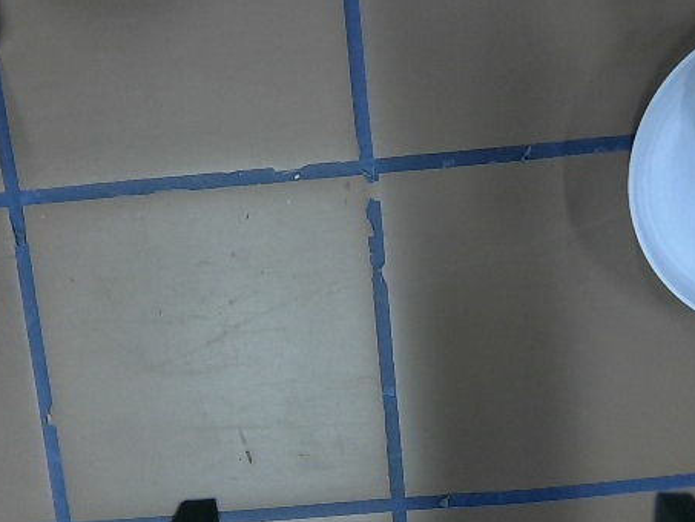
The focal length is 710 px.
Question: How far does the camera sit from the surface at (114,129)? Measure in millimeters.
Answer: Around 477 mm.

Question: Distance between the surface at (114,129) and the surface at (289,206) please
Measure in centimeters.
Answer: Looks like 12.6 cm.

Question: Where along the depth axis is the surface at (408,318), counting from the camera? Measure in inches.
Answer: That's 19.1 in.

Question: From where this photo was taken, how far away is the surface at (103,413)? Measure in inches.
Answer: 20.0 in, roughly.

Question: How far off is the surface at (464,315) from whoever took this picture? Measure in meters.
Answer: 0.483 m or so.

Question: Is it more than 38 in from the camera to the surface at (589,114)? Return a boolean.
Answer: false

